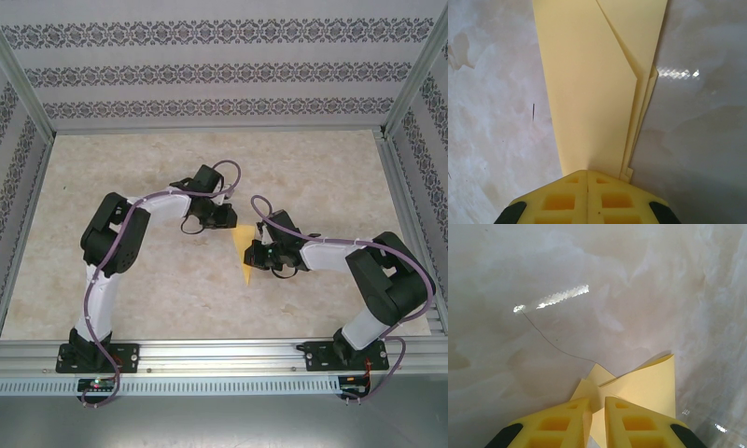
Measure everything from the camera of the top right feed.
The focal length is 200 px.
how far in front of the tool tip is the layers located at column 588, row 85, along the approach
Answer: ~0.011 m
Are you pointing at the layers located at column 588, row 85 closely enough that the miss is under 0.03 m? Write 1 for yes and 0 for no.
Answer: 0
